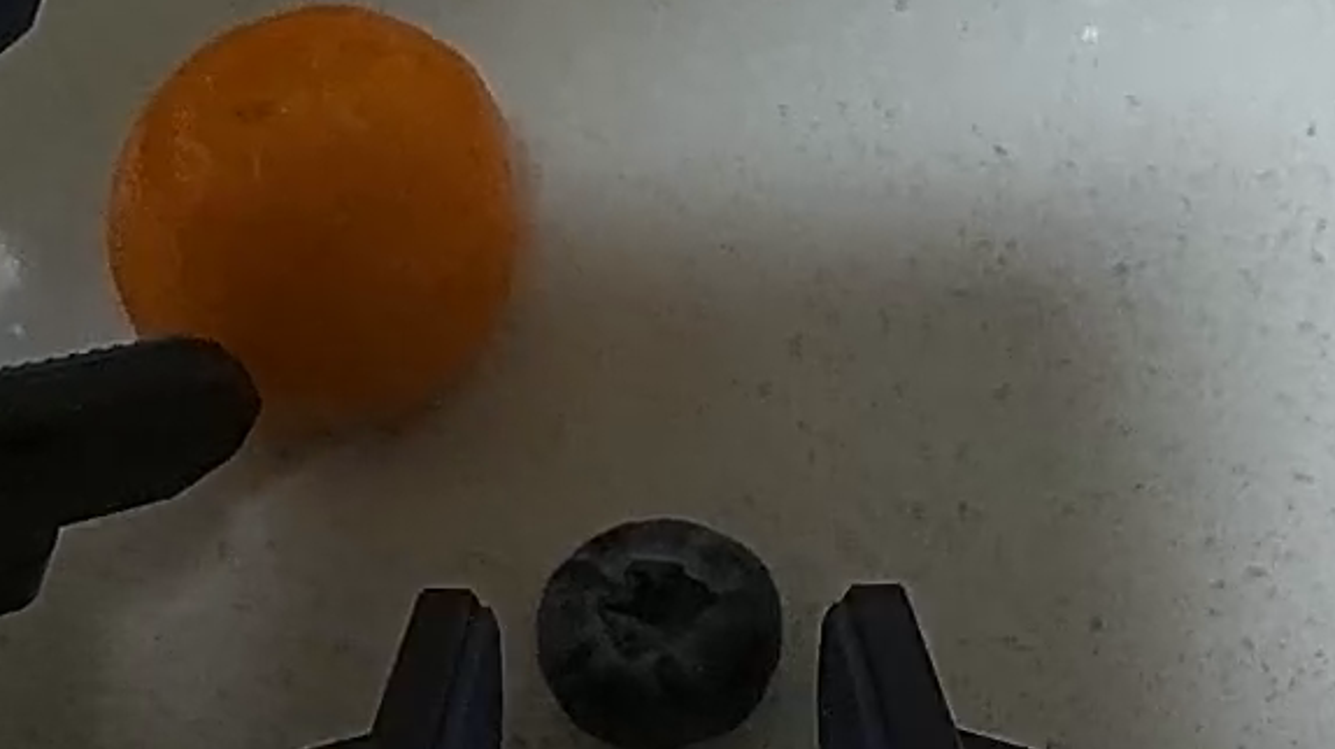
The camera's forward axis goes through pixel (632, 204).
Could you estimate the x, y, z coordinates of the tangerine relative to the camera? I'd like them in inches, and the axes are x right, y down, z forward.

(-1.3, -0.1, 5.4)

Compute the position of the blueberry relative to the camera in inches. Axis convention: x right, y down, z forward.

(0.0, 1.3, 4.9)

